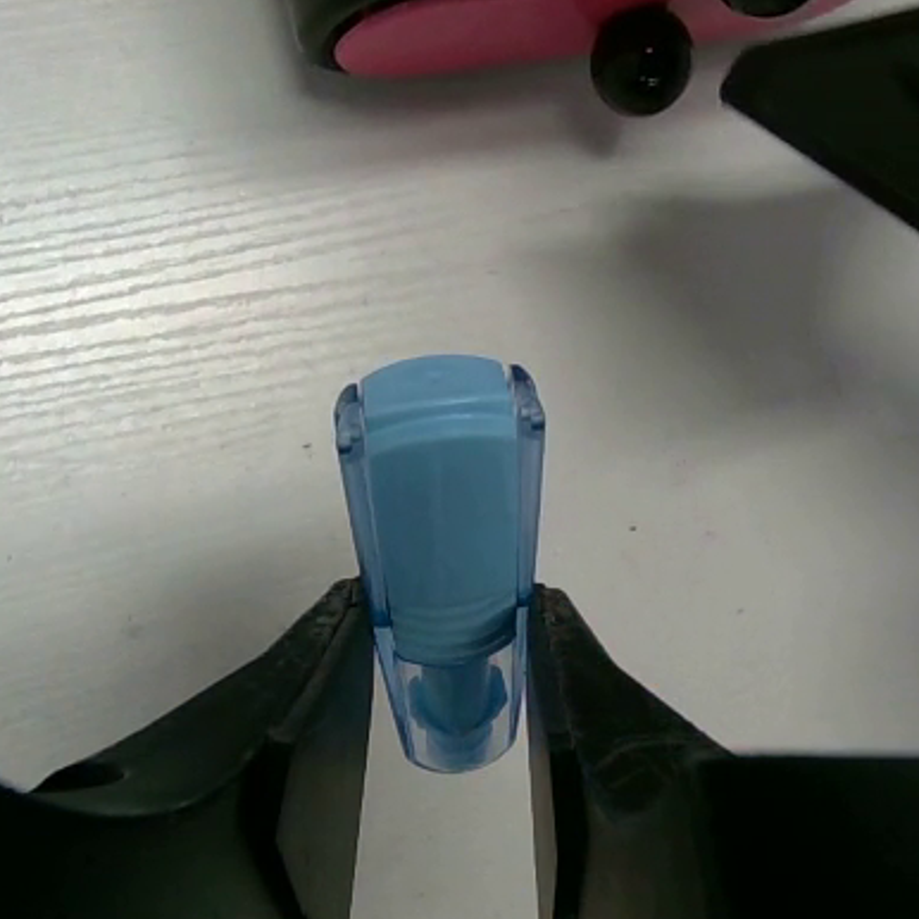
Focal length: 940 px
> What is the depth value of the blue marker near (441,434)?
It's roughly 12 cm from the lens.
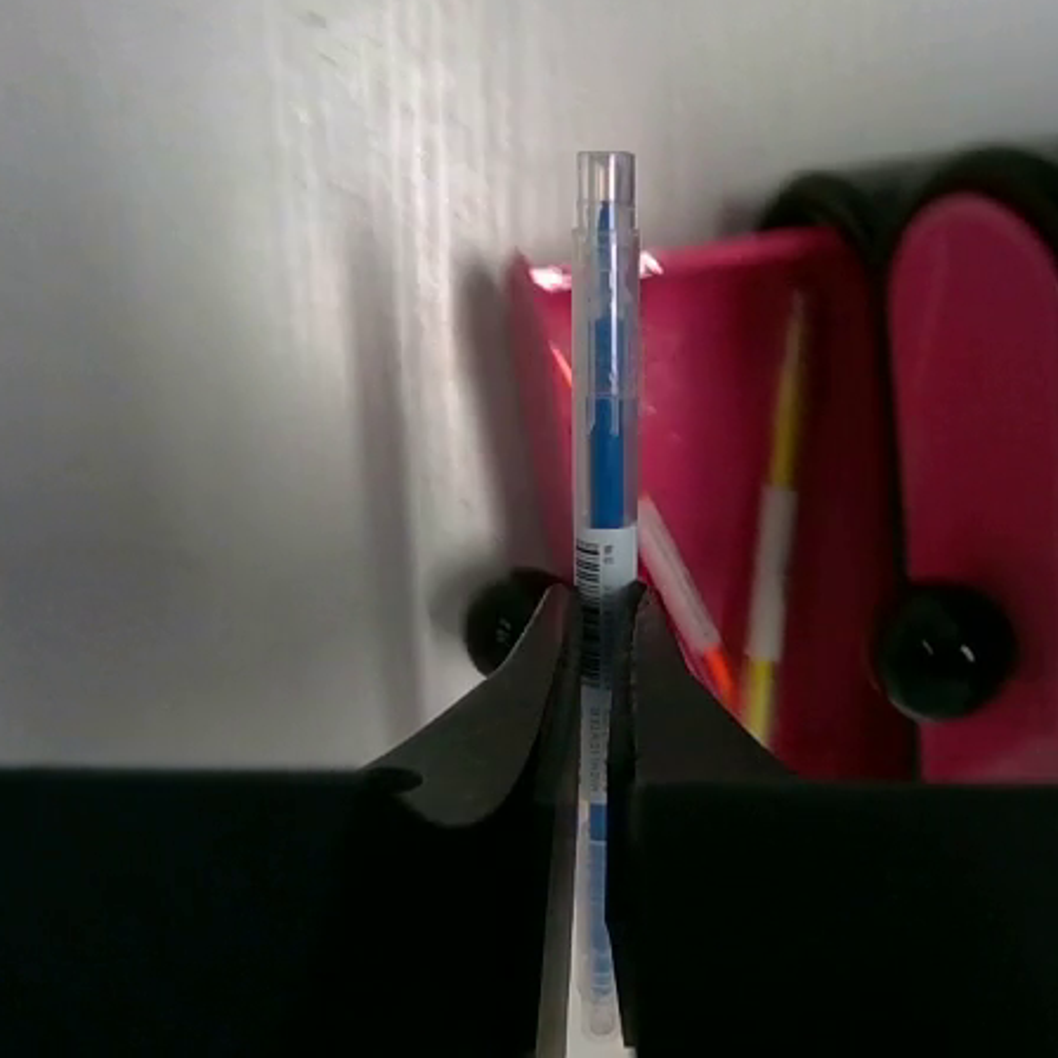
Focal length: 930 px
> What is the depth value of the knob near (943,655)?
It's roughly 19 cm from the lens.
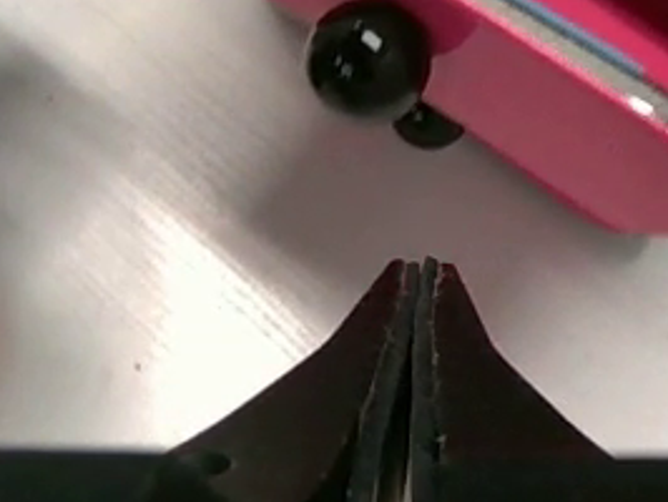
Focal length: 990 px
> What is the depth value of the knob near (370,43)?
It's roughly 23 cm from the lens.
